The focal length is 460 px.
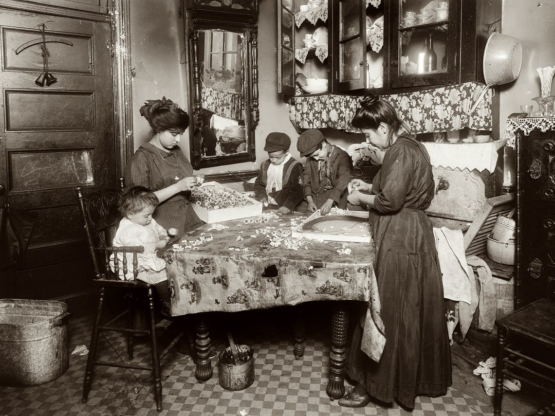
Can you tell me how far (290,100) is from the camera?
5.87 m

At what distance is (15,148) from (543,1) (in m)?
4.81

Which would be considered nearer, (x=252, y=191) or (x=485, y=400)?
(x=485, y=400)

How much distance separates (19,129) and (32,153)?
9.4 inches

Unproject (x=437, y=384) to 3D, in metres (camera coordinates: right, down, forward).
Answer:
(1.07, 1.18, 3.07)

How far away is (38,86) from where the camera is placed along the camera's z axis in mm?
4202

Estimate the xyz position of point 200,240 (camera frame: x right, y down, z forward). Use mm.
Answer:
(-514, 219, 3095)

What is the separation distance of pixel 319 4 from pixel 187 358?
4.18 meters

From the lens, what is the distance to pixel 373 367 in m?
3.01

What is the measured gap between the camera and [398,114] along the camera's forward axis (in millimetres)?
4620

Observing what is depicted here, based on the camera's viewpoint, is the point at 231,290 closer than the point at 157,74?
Yes

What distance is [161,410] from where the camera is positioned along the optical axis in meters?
3.07

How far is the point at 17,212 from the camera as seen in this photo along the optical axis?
3.86 meters

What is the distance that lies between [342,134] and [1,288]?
13.6 ft

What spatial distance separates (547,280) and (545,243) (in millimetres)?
268

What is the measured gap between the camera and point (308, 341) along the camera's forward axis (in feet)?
13.2

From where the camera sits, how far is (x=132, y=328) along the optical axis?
3759 millimetres

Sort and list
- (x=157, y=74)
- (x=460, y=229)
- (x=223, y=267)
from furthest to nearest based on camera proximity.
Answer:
1. (x=157, y=74)
2. (x=460, y=229)
3. (x=223, y=267)

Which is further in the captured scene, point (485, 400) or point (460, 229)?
point (460, 229)

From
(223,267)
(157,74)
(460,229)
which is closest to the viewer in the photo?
(223,267)

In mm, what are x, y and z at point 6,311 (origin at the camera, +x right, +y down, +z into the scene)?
(-2177, 828, 3724)

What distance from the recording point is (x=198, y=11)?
187 inches

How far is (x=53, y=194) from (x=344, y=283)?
3.11m
